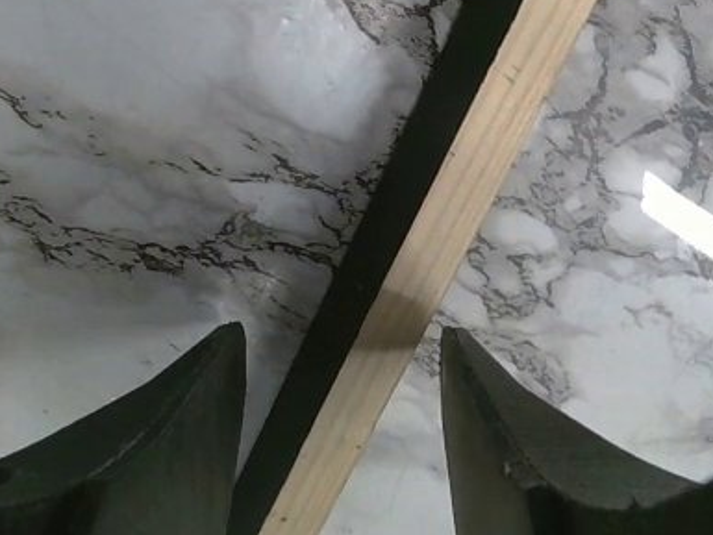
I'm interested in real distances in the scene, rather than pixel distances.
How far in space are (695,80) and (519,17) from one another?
0.216ft

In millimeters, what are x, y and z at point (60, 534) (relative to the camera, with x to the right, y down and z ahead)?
(-25, 23, 63)

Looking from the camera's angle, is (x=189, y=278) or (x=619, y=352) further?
(x=619, y=352)

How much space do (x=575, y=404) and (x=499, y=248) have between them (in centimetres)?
6.4

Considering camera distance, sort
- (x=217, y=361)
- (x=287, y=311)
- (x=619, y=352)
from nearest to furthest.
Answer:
(x=217, y=361)
(x=287, y=311)
(x=619, y=352)

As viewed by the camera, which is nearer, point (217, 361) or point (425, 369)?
point (217, 361)

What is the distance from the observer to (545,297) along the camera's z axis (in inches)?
7.54

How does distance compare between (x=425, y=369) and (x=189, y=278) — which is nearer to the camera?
(x=189, y=278)

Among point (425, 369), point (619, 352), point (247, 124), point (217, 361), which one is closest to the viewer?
point (217, 361)

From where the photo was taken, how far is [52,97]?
13.0 cm

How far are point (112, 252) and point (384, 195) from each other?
0.06 m

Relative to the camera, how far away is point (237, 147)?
0.476 feet

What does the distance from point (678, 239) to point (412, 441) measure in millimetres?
93

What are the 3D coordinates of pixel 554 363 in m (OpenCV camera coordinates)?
(0.056, 0.027, 0.203)

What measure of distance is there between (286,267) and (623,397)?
0.12 m

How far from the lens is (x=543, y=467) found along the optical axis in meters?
0.08

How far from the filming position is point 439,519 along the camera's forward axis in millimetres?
214

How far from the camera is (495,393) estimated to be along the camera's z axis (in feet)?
0.34

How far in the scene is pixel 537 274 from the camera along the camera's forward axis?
18.7 cm

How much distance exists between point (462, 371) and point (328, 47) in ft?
0.23

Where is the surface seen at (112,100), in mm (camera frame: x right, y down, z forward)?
(-45, -31, 133)

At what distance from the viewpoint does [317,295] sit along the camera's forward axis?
6.55 inches

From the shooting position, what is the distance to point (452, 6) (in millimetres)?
149
